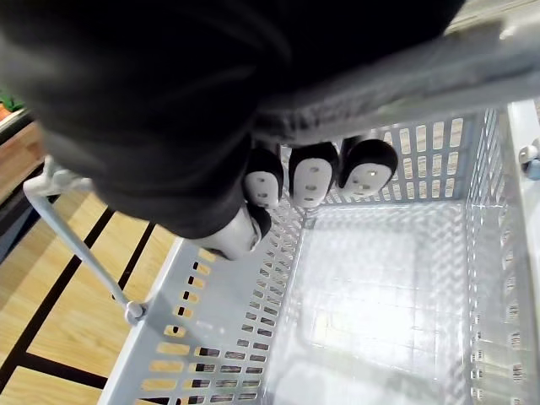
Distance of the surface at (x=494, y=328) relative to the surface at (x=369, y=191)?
175 mm
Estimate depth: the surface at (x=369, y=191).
104 mm
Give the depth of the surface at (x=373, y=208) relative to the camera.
360 mm
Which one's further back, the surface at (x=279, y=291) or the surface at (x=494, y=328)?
The surface at (x=279, y=291)
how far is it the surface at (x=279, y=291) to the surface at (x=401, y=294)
146 mm
